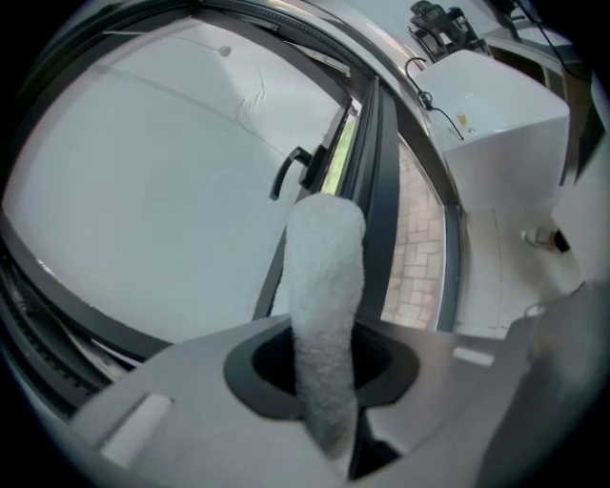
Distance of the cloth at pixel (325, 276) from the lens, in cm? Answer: 8.7
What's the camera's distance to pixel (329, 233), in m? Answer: 0.095
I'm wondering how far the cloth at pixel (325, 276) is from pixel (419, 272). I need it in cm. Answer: 112.4
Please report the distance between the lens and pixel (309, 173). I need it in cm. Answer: 25.2
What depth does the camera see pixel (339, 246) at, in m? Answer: 0.092
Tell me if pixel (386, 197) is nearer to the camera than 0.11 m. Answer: No
